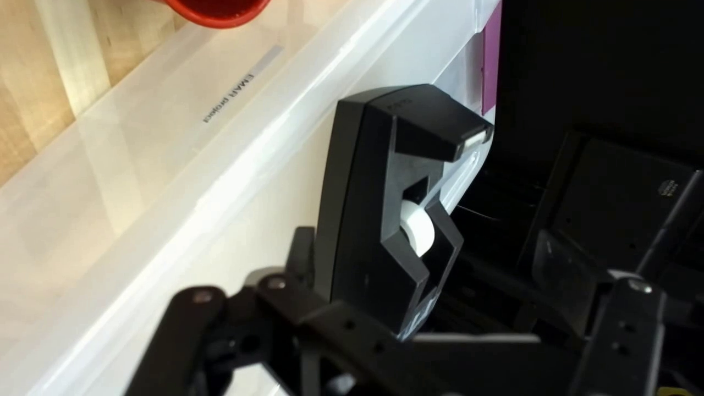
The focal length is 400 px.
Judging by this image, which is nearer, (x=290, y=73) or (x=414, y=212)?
(x=290, y=73)

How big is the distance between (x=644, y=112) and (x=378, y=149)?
0.556 m

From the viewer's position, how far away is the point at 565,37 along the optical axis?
59.3 centimetres

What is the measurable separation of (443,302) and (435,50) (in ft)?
2.366

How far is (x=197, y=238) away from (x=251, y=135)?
0.049m

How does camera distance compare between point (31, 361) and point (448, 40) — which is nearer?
point (31, 361)

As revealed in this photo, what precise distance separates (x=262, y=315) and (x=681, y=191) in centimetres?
65.5

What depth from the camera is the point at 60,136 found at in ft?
0.831

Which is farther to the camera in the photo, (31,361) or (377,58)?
(377,58)

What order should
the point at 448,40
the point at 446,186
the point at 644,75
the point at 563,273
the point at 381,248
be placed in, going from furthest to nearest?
1. the point at 644,75
2. the point at 446,186
3. the point at 448,40
4. the point at 381,248
5. the point at 563,273

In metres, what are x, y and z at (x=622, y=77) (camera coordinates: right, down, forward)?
(0.379, -0.169, 0.568)

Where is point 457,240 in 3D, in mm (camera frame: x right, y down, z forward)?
(64, 26, 246)

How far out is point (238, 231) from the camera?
0.193 metres

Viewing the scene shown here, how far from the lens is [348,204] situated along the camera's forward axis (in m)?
0.213

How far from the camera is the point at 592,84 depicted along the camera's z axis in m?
0.596

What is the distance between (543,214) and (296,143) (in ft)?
2.076

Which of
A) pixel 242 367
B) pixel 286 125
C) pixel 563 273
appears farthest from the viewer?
pixel 286 125

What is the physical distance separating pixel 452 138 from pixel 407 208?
5.9 cm

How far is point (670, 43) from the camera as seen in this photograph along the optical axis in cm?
52.1

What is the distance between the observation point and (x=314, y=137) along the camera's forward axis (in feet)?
0.668

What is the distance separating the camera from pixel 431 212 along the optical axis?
0.804 ft

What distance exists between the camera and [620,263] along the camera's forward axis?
64.9 centimetres

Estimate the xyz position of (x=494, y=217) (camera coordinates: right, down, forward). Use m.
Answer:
(0.277, 0.038, 0.791)
